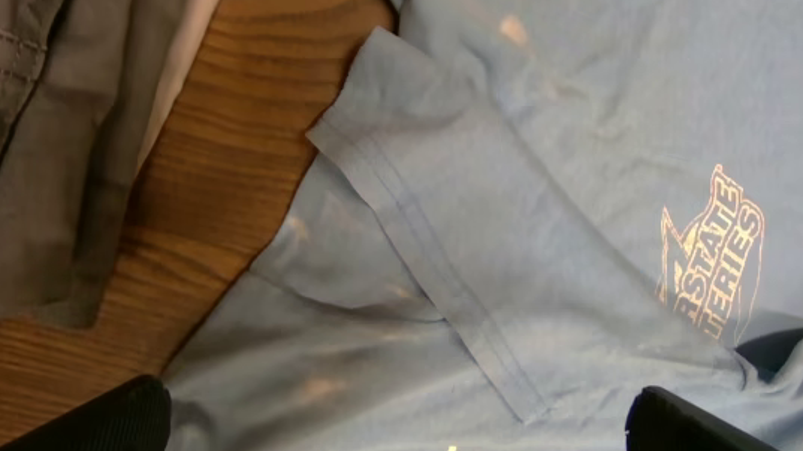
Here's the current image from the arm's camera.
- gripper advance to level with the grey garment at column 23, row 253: 4.3 centimetres
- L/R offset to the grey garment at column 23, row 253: left by 10.1 centimetres
